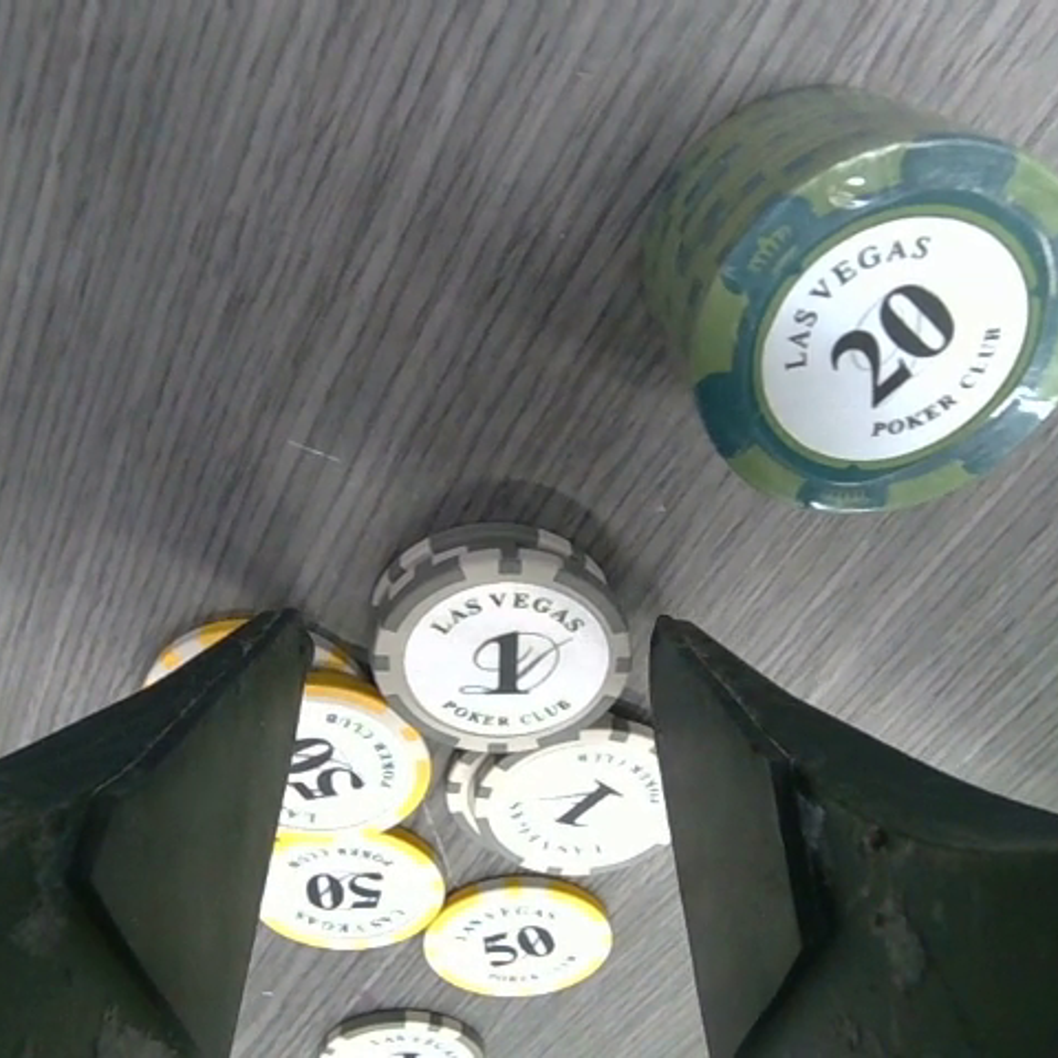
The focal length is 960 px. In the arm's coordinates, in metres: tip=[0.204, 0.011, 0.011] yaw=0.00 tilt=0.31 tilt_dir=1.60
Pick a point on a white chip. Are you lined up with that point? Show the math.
White chip: at (355, 882)
Where the gripper would land: (468, 639)
Error right in the picture: about -0.023 m
Error up in the picture: about -0.065 m
Picture right, in the arm's axes = (cos(yaw), sin(yaw)) = (cos(0.00), sin(0.00)) = (1.000, 0.000)
Picture up, in the arm's axes = (-sin(yaw), cos(yaw)) = (0.000, 1.000)
Move = error right * picture right + error up * picture up = -0.023 * (1.000, 0.000) + (-0.065) * (0.000, 1.000) = (-0.023, -0.065) m
Target = tip + move = (0.204, 0.011) + (-0.023, -0.065) = (0.181, -0.054) m
Distance to move = sqrt((-0.023)^2 + (-0.065)^2) = 0.069 m
Lined up (within 0.02 m)? 0.069 >= 0.02, so no
